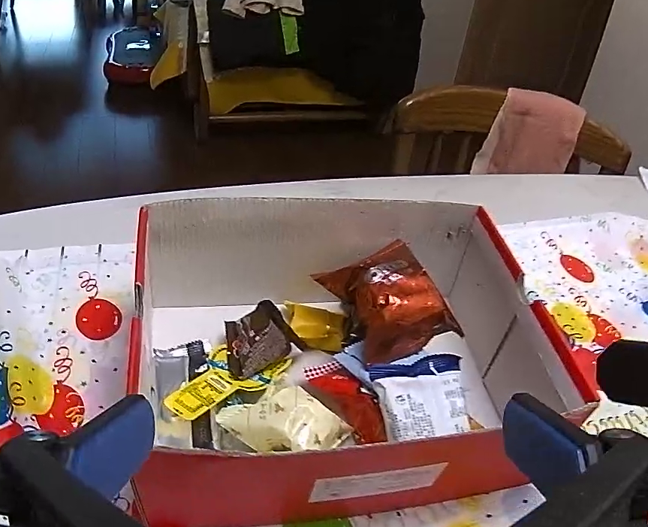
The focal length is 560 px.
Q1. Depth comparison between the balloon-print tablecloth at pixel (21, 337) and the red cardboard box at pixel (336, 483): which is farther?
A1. The balloon-print tablecloth, it's more distant.

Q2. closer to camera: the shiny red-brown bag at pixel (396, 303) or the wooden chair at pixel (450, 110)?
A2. The closer one is the shiny red-brown bag.

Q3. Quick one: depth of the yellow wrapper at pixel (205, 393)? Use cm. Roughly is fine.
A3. That's 37 centimeters.

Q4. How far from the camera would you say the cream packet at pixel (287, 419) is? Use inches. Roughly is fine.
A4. Depth: 14 inches.

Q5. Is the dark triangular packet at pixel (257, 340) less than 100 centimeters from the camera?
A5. yes

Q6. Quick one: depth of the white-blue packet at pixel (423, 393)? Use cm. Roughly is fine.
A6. Roughly 35 centimeters.

